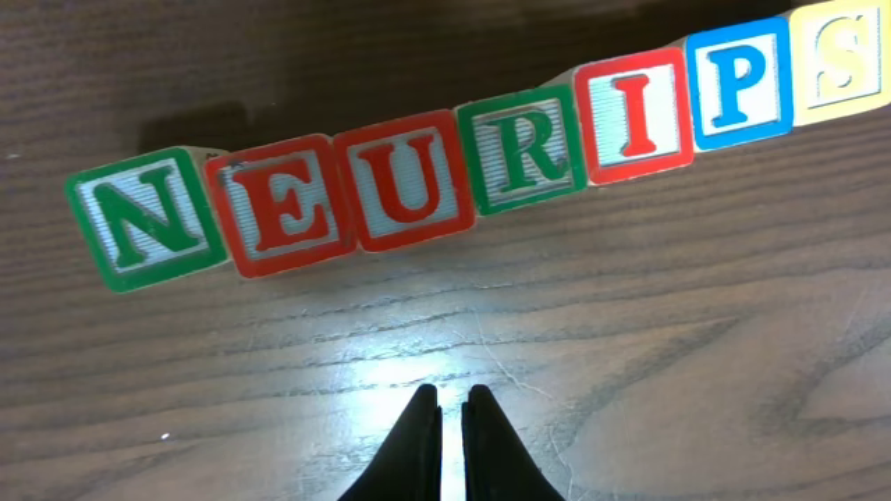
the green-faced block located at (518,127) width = 0.029 m
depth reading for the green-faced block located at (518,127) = 0.113 m
